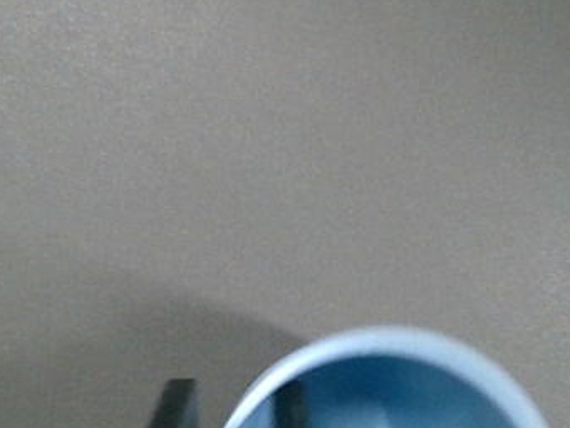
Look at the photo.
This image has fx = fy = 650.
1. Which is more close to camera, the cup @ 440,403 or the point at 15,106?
The cup @ 440,403
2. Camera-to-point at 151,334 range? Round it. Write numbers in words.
Twenty-four centimetres
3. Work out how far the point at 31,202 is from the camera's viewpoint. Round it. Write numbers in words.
Twenty-five centimetres
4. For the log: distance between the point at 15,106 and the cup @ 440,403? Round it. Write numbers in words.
Nineteen centimetres
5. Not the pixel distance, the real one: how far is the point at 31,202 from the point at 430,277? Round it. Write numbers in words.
Fifteen centimetres
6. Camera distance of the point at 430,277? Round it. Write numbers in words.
Twenty-five centimetres
